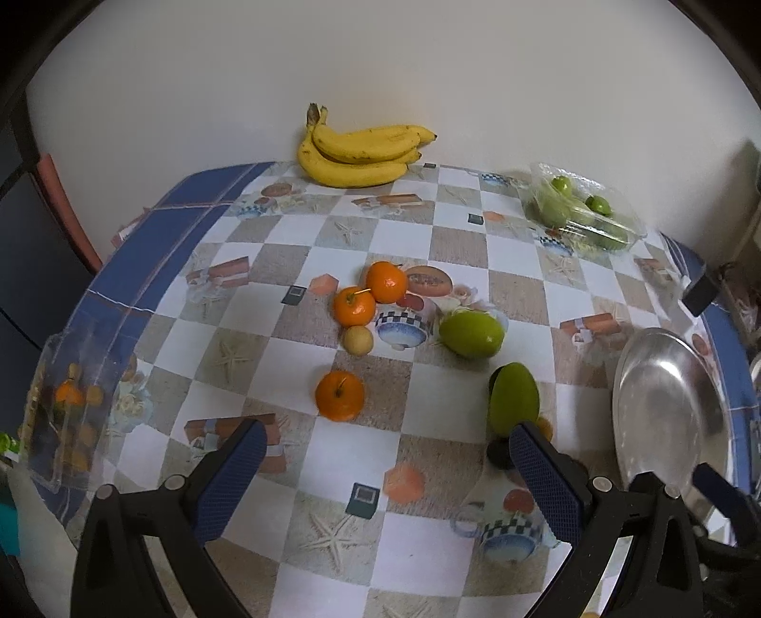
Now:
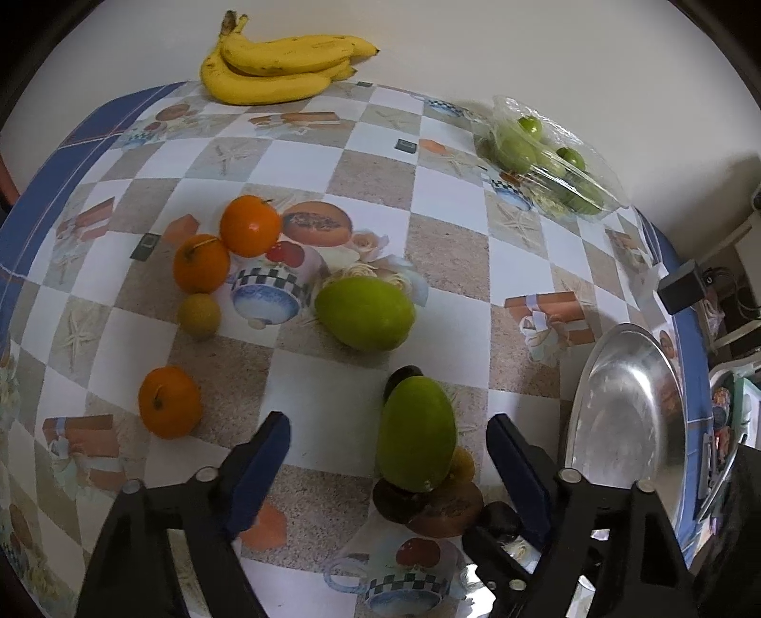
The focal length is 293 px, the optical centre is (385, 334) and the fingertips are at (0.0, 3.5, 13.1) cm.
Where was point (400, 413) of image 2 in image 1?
[505, 387]
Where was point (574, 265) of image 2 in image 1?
[609, 292]
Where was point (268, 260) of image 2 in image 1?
[398, 306]
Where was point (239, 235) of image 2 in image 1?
[381, 288]
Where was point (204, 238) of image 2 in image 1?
[357, 289]
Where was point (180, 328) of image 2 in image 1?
[339, 351]
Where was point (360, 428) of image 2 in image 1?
[474, 410]
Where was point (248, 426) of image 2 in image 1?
[397, 413]
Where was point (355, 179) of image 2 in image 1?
[446, 249]
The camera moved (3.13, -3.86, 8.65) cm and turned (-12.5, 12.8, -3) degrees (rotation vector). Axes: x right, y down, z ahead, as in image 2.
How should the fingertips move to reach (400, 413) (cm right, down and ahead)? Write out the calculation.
Match in image 1: (505, 387)
Lens distortion: small
Without the rotation = (505, 387) rotated by (12.5, -12.8, 3) degrees = (431, 325)
Parallax in y = 325 - 413 = -88 px
Pixels from centre = 325 - 334 = -9 px
Depth = (focal length · move down - pixels from centre · move ahead) / parallax = (293 · (-3.86) - (-9) · 8.65) / (-88) = (-1130.98 - (-77.85)) / (-88) = -1053.13 / (-88) = 12.0 cm
Right of the camera = (x - centre x) · depth / focal length = (400 - 385) · 12.0 / 293 = 0.6 cm
Down from the camera = (y - centre y) · depth / focal length = (413 - 334) · 12.0 / 293 = 3.2 cm
Offset = (right, down, depth) - fingertips = (0.6, 3.2, 12.0) - (0.0, 3.5, 13.1) = (0.6, -0.3, -1.1) cm
Would closing now pinch that exact spot? yes
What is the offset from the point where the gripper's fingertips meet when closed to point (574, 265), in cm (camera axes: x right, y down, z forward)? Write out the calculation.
Match in image 1: (609, 292)
Lens distortion: too large to triangulate
Depth ≈ 24.1 cm
Right of the camera ≈ 18.8 cm
Down from the camera ≈ -6.9 cm
Offset = (right, down, depth) - fingertips = (18.8, -6.9, 24.1) - (0.0, 3.5, 13.1) = (18.8, -10.4, 11.0) cm
Would closing now pinch that exact spot? no
